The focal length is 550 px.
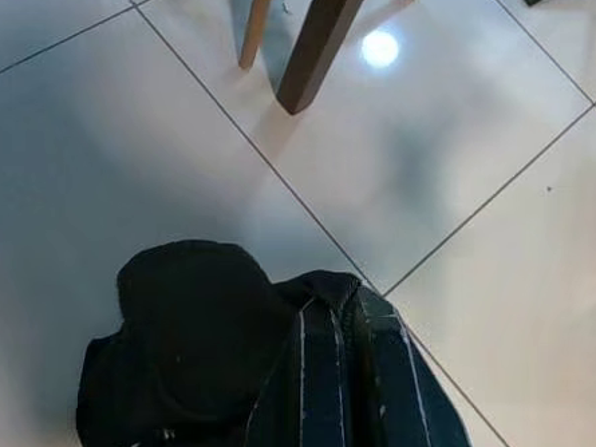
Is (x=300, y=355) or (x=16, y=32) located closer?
(x=300, y=355)

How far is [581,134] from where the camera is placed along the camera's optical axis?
994 millimetres

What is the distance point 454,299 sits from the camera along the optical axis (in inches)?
32.99

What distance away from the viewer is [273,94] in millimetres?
891

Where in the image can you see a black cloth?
(181, 378)

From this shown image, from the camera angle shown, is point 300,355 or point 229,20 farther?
point 229,20

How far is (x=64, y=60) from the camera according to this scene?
847 mm

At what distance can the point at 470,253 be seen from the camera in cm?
86.8

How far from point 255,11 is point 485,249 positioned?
1.718ft

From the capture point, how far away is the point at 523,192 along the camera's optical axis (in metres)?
0.925

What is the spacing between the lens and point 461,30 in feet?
3.330

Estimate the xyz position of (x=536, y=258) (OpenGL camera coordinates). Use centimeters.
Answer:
(39.2, -5.8, -88.8)

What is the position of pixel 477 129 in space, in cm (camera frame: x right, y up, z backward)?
(31.3, 16.5, -94.9)

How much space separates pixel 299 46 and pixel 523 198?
45.4 cm

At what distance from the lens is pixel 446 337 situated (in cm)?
81.5

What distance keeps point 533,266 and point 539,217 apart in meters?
0.091

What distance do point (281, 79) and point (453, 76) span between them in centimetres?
32.3
